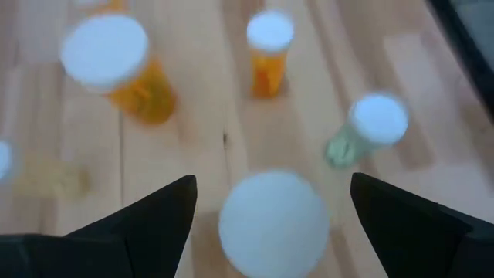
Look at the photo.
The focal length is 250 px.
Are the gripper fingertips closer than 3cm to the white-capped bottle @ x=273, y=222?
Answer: Yes
